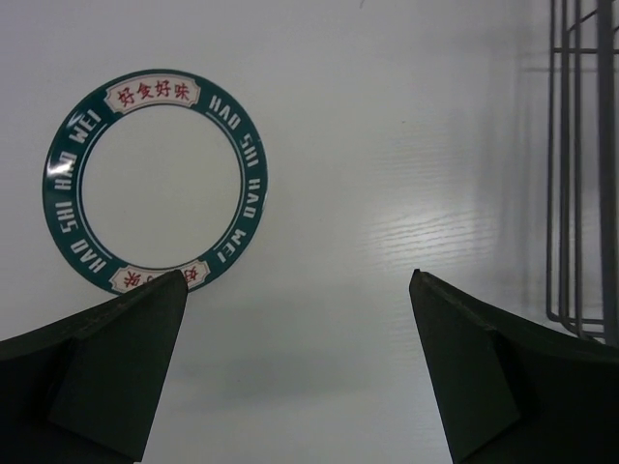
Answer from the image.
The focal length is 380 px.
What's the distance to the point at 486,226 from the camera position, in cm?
Depth: 28.5 centimetres.

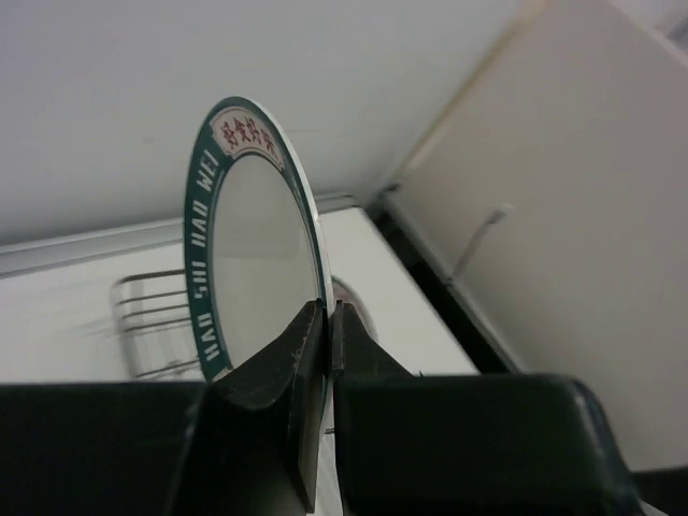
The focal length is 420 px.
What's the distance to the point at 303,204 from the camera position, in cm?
Depth: 14.6 centimetres.

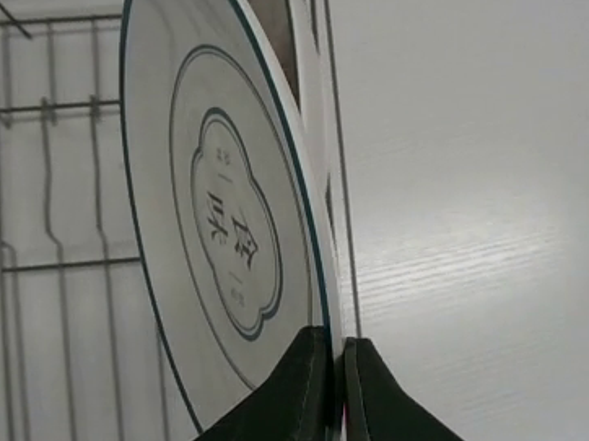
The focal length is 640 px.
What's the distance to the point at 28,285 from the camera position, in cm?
Depth: 45.9 centimetres.

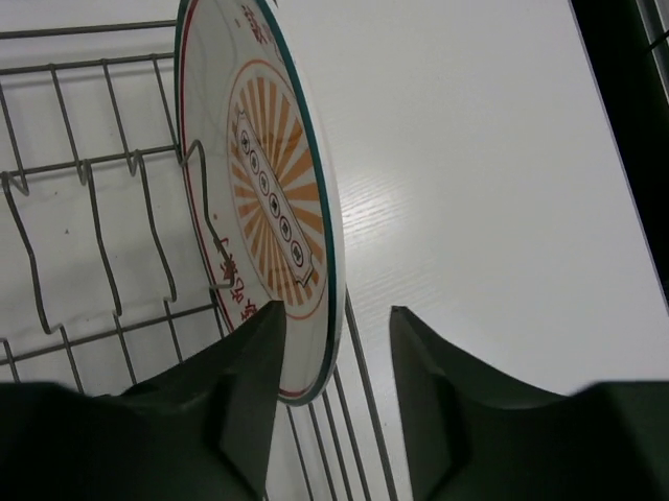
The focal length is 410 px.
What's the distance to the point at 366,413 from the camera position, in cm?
Depth: 32.6 centimetres.

